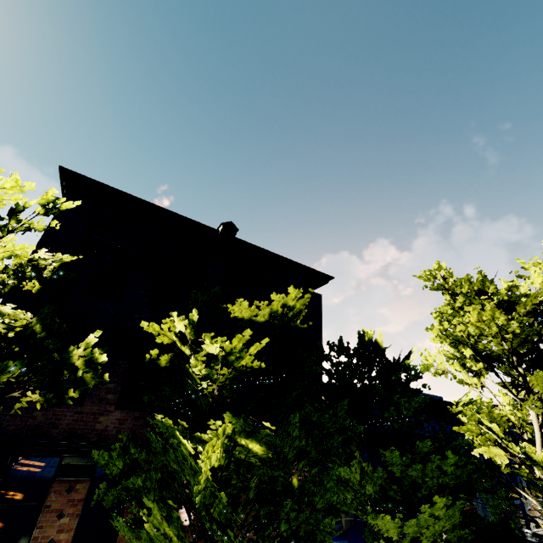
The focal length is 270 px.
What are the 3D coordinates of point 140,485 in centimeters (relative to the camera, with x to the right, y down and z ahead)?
(-259, 424, 537)

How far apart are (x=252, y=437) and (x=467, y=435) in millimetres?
14424

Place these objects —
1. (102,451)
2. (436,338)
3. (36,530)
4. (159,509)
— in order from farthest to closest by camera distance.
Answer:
(436,338) > (36,530) > (102,451) > (159,509)

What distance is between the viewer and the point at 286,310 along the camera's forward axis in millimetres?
6953

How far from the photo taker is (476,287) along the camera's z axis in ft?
46.6

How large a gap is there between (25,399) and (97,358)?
40.7 inches

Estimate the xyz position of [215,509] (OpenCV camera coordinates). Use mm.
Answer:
(-865, 3705, 4227)

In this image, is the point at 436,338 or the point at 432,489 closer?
the point at 432,489

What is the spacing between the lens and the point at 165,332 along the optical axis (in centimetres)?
593

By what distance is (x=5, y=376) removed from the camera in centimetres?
425

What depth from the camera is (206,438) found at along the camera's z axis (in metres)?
4.69

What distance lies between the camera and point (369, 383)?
887 centimetres

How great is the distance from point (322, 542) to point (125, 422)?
5.95 meters

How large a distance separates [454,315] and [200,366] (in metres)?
15.1

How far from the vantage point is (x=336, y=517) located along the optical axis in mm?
4859

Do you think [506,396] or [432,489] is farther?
[506,396]

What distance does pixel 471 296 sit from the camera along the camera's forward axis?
1444cm

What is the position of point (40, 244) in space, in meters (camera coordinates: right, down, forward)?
(-6.91, -0.80, 8.11)

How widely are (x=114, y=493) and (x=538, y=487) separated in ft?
52.4

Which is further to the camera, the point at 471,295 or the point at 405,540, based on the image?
the point at 471,295

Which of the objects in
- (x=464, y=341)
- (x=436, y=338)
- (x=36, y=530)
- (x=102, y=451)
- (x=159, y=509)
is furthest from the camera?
(x=436, y=338)

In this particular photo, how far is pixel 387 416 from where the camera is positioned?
26.0 ft

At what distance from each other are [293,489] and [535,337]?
14.6 meters
